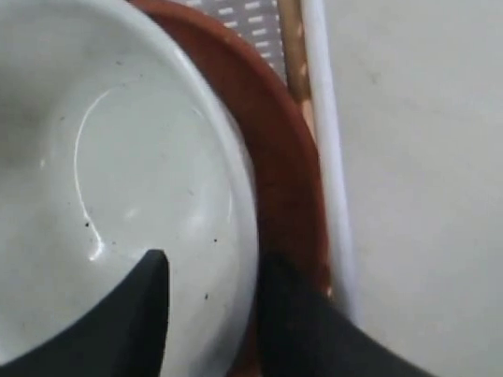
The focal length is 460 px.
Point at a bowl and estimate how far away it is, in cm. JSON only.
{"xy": [292, 222], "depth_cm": 15.2}
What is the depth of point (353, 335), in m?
0.08
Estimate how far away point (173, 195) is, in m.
0.17
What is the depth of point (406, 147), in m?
0.19
